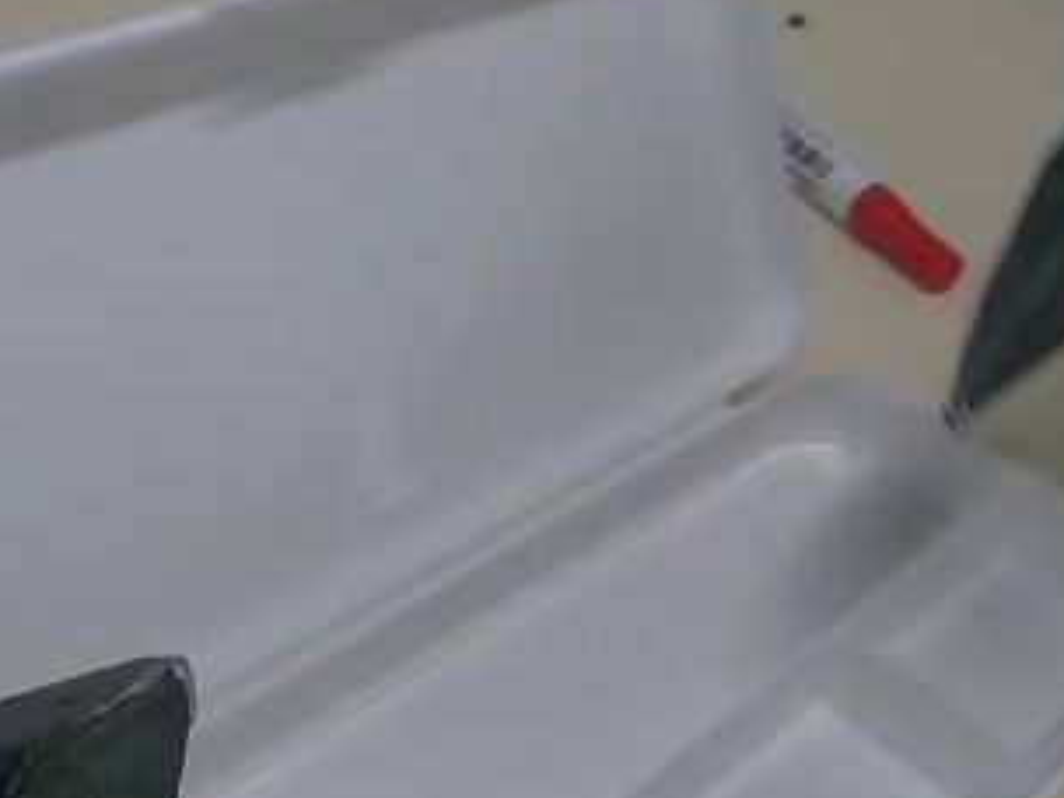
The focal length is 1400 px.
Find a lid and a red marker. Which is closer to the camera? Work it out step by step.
Lid: at (43, 362), depth ≈ 17.8 cm
Red marker: at (869, 204), depth ≈ 32.9 cm
Compare the depths: 17.8 < 32.9
Closer: lid
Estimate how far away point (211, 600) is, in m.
0.201
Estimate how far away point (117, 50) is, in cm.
17.8
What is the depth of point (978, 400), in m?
0.204
